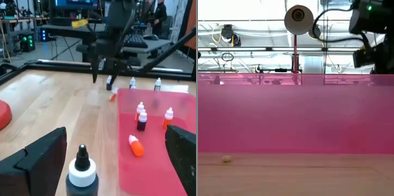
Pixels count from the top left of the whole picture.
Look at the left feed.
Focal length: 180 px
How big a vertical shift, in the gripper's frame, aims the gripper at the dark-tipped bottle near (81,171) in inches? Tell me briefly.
That's 2.8 in down, gripper frame.

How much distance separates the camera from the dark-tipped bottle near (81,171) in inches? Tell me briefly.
Its depth is about 6.9 in.

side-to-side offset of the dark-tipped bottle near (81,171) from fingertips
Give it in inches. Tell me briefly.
Probably 1.1 in to the left.

